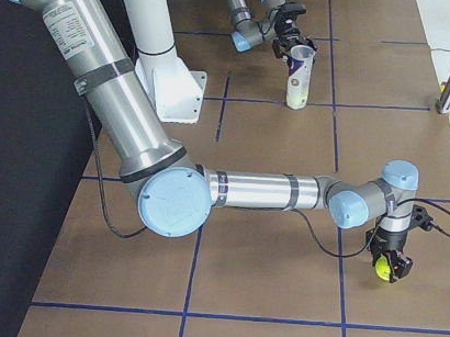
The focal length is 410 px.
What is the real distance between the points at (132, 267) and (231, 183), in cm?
44.5
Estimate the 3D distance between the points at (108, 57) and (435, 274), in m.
0.939
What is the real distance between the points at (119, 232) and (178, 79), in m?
0.561
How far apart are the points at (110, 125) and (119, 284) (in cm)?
57.9
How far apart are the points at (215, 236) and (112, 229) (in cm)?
29.8
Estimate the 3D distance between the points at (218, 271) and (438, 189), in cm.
71.5
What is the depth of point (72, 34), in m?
0.564
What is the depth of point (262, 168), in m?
1.293
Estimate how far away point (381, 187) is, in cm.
83.7
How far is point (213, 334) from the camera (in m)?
0.997
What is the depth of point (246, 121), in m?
1.417
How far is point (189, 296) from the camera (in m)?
1.050
